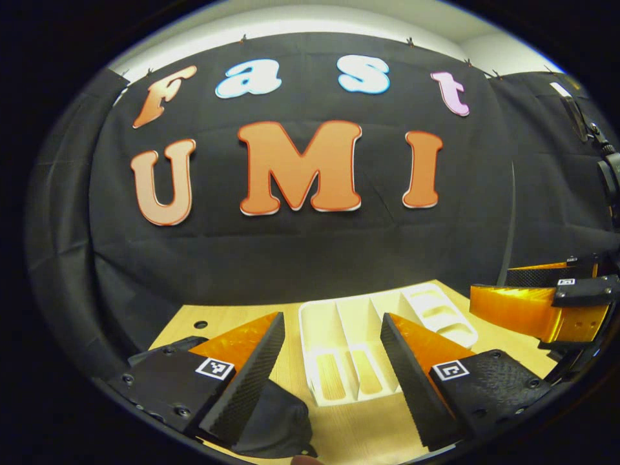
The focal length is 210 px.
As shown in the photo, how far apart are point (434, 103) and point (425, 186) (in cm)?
38.2

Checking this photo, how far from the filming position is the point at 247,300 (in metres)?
0.742

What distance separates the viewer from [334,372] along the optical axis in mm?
391

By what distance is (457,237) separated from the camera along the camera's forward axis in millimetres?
685

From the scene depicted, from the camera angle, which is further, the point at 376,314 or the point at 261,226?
the point at 261,226

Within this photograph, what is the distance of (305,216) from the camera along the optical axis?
636mm

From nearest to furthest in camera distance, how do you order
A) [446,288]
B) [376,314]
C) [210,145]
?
[376,314] → [210,145] → [446,288]

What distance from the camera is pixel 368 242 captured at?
2.212 feet

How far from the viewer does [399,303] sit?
1.466 ft

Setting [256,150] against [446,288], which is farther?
[446,288]

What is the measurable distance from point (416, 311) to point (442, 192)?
1.672 feet

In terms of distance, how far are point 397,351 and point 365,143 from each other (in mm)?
627

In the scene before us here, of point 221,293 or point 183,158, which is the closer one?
point 183,158

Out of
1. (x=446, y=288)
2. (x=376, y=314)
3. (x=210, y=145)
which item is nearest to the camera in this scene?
(x=376, y=314)

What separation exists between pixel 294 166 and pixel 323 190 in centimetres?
11.7

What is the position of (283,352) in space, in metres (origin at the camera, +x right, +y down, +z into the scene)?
(-0.082, 0.378, 0.483)

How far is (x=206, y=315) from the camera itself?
2.268 ft

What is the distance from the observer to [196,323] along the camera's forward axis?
0.632 metres

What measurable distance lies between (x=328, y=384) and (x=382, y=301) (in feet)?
0.888

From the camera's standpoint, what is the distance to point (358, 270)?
0.712m

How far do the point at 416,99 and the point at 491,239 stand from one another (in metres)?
0.779

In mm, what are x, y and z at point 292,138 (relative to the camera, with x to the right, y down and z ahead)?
(-57, -316, 556)

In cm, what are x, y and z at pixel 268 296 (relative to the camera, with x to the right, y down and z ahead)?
(-16.2, 27.4, 73.8)
